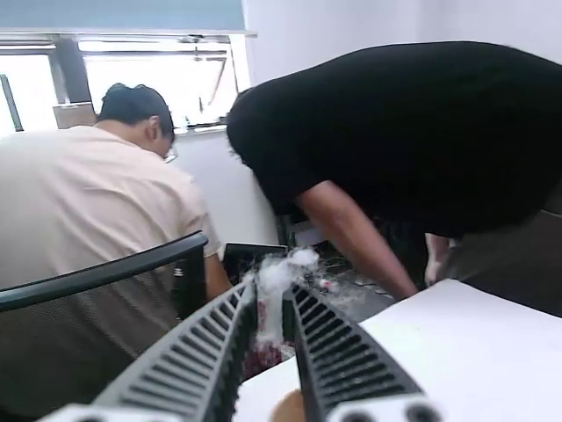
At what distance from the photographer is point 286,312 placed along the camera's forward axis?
11.7cm

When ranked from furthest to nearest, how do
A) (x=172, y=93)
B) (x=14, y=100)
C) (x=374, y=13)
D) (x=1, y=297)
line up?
(x=374, y=13) > (x=172, y=93) > (x=14, y=100) > (x=1, y=297)

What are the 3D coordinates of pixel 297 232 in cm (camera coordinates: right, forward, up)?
(10.3, 260.5, -14.1)

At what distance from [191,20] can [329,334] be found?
7.515 ft

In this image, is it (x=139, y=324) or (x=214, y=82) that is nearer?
(x=139, y=324)

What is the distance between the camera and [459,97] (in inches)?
23.49

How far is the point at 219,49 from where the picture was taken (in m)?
2.293

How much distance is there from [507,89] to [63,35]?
6.295 ft

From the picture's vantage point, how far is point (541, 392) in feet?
1.521

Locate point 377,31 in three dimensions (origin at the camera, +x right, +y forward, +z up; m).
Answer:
(0.667, 2.782, 1.255)

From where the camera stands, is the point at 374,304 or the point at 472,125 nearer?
the point at 472,125

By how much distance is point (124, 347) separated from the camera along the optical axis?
2.048 ft

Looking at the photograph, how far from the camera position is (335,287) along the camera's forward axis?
234.3cm

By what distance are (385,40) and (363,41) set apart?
0.669ft

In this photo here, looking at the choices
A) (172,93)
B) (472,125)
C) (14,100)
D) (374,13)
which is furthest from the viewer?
(374,13)

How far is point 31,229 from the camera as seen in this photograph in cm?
60.0

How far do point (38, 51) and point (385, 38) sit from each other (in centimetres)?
217.2

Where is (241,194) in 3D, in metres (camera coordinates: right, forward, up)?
(-0.239, 2.379, 0.099)

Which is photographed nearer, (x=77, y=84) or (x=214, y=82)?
(x=77, y=84)

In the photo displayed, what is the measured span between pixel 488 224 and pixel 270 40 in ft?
6.541

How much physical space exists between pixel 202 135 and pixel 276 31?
31.22 inches

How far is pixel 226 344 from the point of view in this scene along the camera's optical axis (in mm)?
96

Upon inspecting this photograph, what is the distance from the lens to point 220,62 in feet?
7.597
